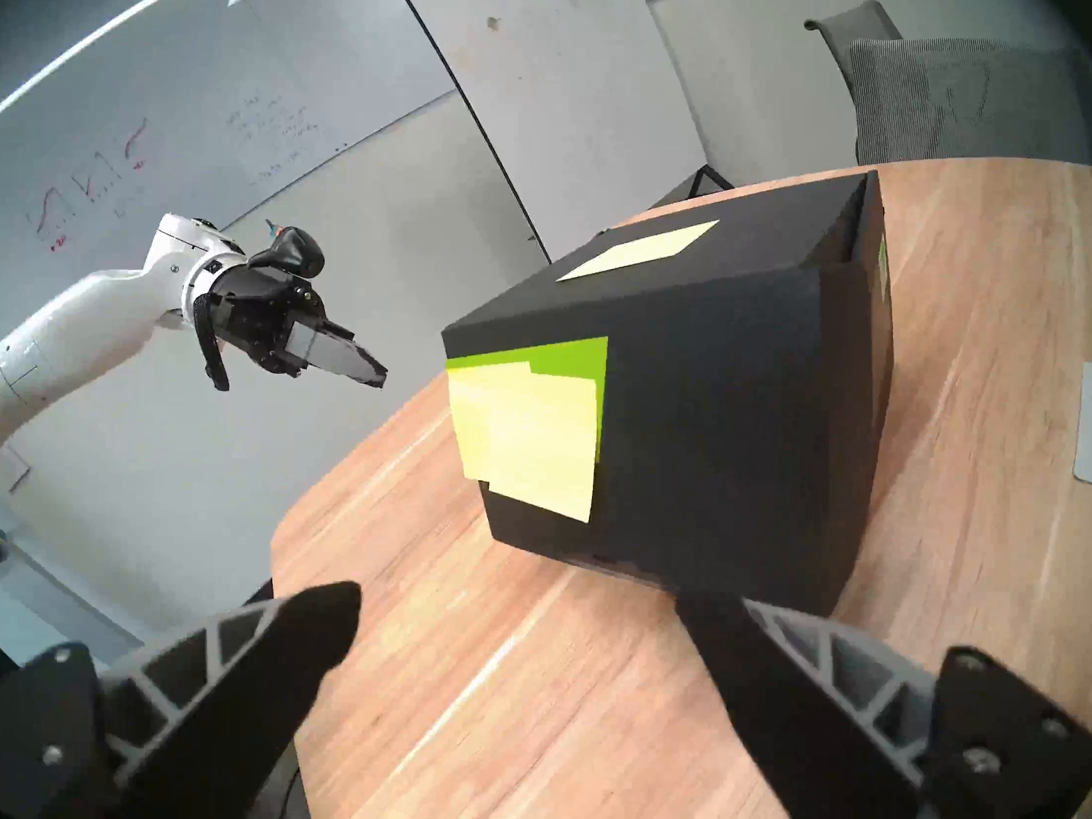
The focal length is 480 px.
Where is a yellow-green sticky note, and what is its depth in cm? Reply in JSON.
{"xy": [541, 455], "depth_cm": 27.0}
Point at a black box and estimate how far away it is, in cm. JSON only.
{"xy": [751, 342], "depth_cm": 17.7}
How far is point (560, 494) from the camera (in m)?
0.267
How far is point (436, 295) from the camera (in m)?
2.028
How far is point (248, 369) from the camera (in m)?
1.737
